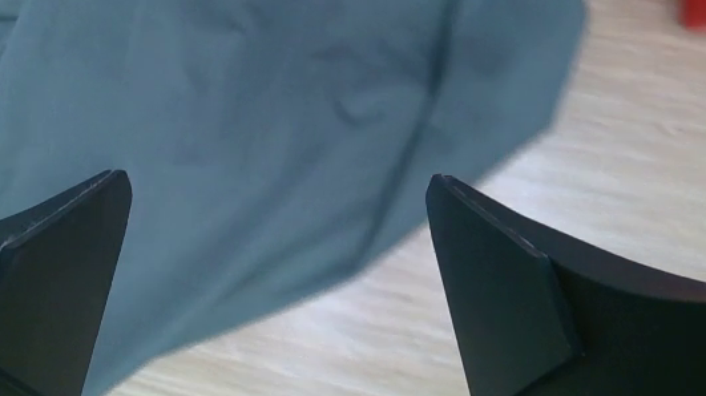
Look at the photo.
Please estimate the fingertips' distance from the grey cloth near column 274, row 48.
Roughly 0.190 meters
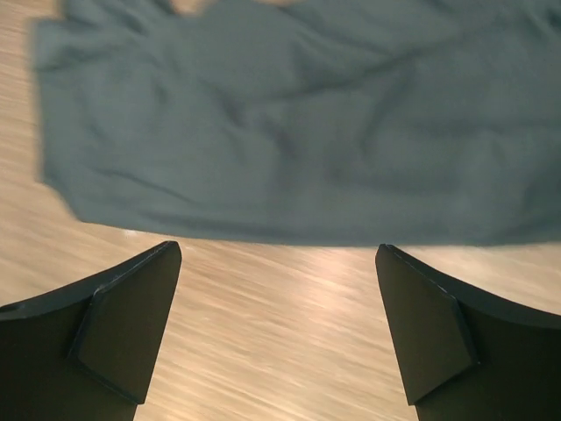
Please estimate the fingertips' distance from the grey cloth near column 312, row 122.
Roughly 0.185 meters
